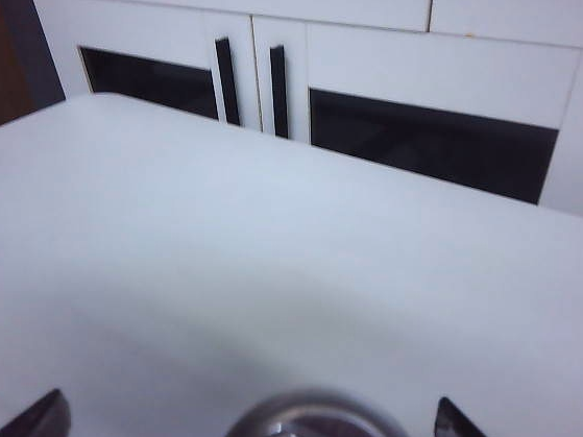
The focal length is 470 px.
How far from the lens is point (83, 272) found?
360 millimetres

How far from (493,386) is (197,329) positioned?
181 millimetres

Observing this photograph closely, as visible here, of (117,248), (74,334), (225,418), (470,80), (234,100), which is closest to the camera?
(225,418)

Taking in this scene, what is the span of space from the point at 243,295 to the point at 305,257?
60 mm

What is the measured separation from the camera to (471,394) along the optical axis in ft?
0.866

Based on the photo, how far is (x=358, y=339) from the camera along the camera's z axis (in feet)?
0.978

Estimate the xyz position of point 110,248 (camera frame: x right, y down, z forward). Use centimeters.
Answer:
(-14.6, 2.4, 38.3)

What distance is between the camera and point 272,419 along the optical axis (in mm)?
130

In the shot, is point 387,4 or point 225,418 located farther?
point 387,4

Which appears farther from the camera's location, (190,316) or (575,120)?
(575,120)

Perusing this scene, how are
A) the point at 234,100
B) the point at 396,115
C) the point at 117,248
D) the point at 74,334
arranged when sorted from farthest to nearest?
the point at 234,100
the point at 396,115
the point at 117,248
the point at 74,334

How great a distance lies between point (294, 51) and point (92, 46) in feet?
1.148

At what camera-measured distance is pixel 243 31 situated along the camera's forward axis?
21.36 inches

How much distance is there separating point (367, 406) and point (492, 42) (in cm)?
32.5

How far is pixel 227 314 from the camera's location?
1.051 ft

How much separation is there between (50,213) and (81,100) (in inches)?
11.13

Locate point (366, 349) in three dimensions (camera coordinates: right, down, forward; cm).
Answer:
(4.6, 8.0, 29.1)

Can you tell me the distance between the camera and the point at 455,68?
440 mm

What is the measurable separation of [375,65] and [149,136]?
10.53 inches

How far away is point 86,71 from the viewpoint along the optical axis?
735mm

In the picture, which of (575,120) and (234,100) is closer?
(575,120)

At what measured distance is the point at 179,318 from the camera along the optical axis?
31.8 centimetres

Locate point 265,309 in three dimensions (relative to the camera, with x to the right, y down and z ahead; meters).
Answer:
(-0.018, 0.062, 0.322)
